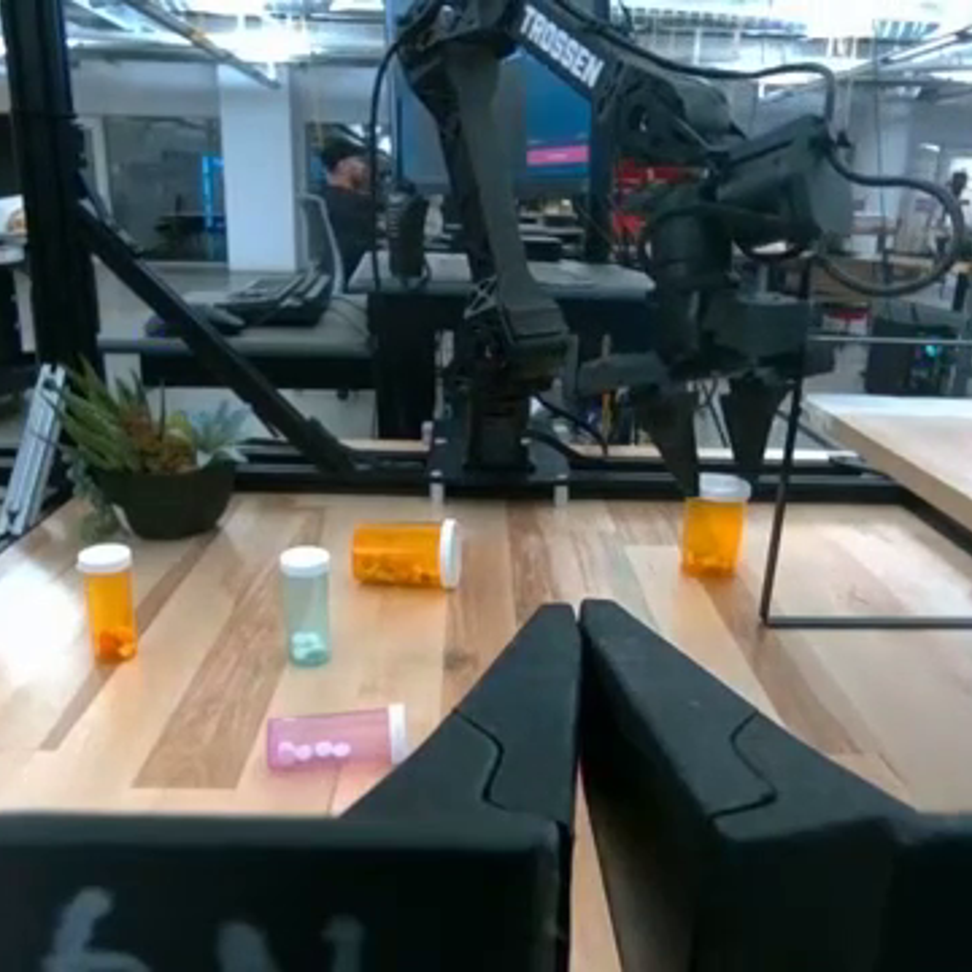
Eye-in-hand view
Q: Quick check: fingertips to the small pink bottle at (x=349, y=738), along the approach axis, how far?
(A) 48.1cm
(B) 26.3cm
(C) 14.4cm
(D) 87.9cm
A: B
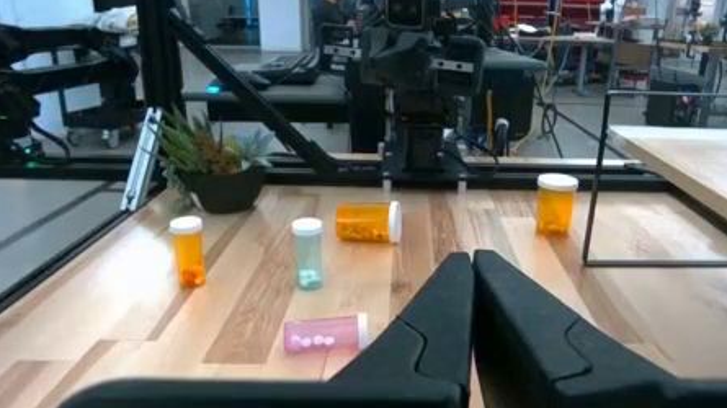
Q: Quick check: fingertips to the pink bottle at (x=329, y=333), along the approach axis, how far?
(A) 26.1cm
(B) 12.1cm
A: A
